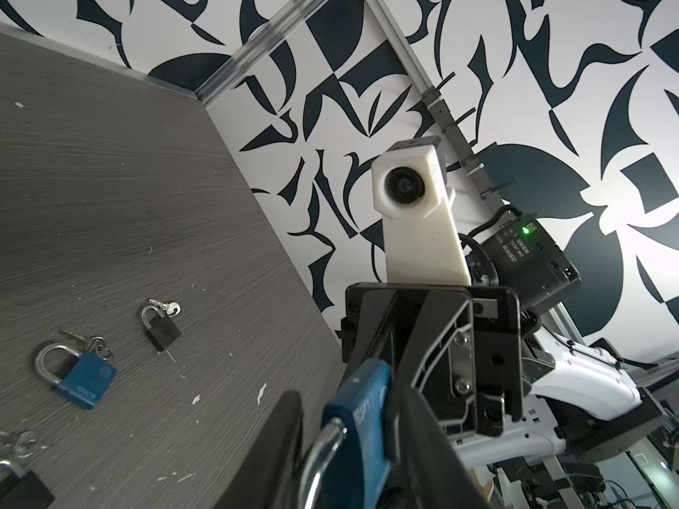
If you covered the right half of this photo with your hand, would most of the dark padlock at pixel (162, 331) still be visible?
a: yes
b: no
a: yes
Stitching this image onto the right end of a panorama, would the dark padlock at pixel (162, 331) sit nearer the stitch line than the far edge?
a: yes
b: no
a: yes
